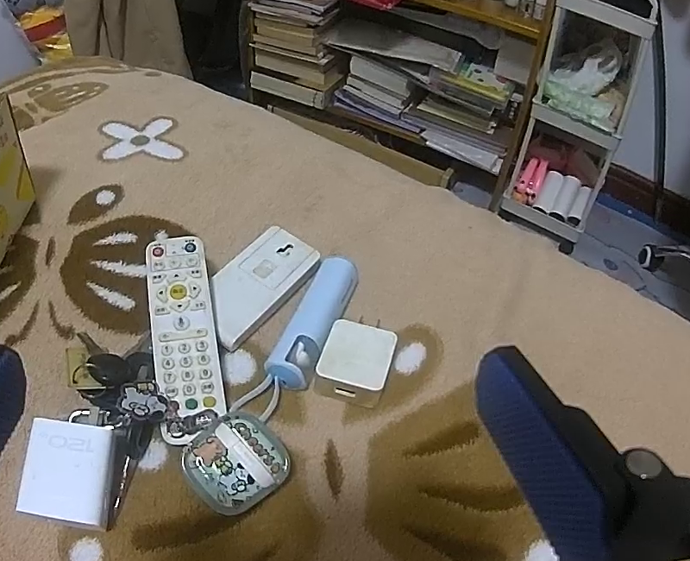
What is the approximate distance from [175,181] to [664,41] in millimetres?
1137

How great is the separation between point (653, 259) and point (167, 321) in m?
1.128

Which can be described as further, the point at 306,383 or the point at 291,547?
the point at 306,383

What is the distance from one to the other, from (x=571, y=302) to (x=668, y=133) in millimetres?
973

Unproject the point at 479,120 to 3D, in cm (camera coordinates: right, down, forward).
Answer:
(30.7, -34.3, 112.3)

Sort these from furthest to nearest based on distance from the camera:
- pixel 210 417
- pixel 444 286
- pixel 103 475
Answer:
1. pixel 444 286
2. pixel 210 417
3. pixel 103 475

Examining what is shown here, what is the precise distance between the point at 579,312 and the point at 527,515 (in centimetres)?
19.7

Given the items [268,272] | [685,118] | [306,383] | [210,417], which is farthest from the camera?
[685,118]

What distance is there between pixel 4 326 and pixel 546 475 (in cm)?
37.5

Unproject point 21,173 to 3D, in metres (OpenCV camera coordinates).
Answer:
(-0.269, -0.084, 0.380)

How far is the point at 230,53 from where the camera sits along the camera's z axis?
4.228ft

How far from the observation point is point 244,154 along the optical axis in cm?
51.2

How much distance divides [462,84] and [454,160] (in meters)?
0.199

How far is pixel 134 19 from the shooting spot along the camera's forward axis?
1.124m

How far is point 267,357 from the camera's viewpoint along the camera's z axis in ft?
1.134

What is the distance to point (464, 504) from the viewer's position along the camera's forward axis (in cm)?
30.4

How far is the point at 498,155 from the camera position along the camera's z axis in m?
1.130

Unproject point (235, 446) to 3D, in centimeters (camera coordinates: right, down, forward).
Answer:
(-5.8, 9.5, 28.8)

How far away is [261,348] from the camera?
0.369 metres

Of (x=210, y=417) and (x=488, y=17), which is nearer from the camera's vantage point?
(x=210, y=417)

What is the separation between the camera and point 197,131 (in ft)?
1.734

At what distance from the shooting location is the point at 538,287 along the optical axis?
0.447m

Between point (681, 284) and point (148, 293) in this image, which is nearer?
point (148, 293)
